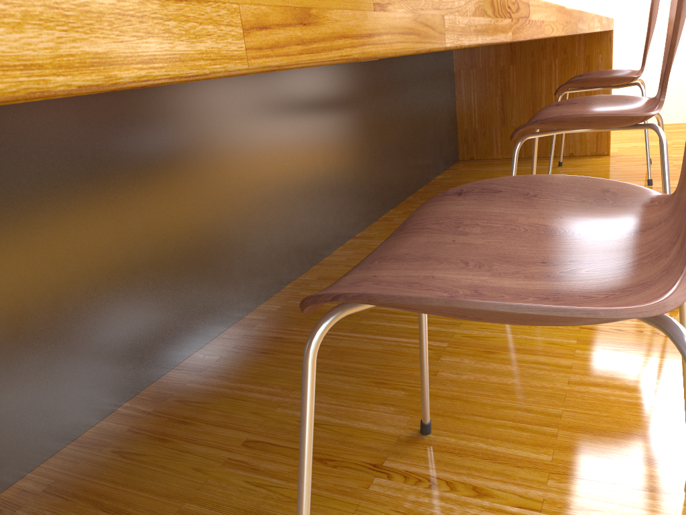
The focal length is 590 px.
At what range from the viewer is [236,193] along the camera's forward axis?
1403 millimetres

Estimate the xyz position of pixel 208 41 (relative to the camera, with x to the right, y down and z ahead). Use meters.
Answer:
(-0.04, -0.07, 0.19)

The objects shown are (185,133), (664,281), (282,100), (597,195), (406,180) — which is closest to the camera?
(664,281)

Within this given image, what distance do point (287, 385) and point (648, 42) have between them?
1865mm

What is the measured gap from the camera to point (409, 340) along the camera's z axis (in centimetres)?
123

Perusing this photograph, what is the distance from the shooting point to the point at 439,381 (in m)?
1.06

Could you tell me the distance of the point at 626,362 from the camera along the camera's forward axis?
105cm

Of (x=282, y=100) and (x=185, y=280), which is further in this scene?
(x=282, y=100)

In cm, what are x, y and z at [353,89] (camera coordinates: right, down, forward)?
(3, -55, 195)

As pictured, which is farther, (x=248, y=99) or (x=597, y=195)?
(x=248, y=99)

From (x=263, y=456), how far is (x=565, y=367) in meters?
0.55

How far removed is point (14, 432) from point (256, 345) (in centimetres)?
50

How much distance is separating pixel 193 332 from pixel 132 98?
0.50 metres

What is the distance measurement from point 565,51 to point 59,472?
2667 mm

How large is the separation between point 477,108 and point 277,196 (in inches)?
69.7

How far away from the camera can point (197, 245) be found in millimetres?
1283

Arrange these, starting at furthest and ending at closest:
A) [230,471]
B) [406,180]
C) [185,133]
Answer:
[406,180] > [185,133] > [230,471]

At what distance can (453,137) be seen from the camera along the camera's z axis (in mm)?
3012

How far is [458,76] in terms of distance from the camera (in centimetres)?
299

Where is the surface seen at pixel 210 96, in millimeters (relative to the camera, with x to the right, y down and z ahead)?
(-291, -353, 1305)

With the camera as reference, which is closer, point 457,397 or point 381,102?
point 457,397

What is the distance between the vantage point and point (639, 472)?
788 millimetres

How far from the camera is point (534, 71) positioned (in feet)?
9.28
